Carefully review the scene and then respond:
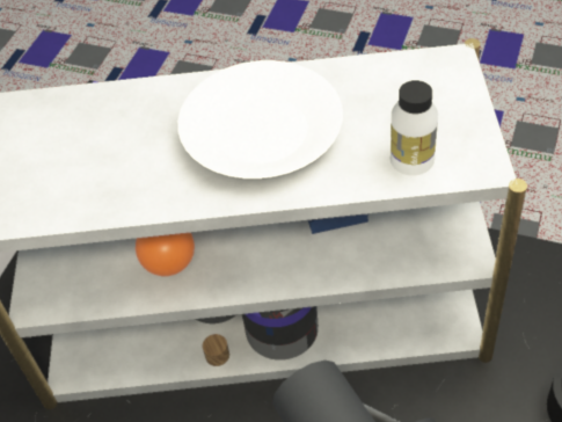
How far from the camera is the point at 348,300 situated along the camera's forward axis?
0.94 meters

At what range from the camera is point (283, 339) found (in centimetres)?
101.5

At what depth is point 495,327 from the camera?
3.260 ft

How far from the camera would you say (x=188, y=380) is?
1.05m

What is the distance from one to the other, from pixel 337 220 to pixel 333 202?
156mm

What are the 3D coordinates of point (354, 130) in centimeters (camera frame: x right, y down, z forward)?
(7.2, -7.9, 87.9)

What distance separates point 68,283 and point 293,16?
5.910ft

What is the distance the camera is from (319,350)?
106.1 cm

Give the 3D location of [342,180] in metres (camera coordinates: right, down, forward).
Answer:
(0.058, -0.029, 0.839)

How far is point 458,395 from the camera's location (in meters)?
1.03

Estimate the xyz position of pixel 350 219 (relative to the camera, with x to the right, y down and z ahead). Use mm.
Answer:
(76, 10, 981)

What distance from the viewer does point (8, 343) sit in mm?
946

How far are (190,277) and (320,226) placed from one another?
151 millimetres

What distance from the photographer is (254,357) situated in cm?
106.3

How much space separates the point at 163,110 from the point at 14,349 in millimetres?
300

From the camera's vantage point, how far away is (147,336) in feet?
3.59

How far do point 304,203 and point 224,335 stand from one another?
1.041 ft
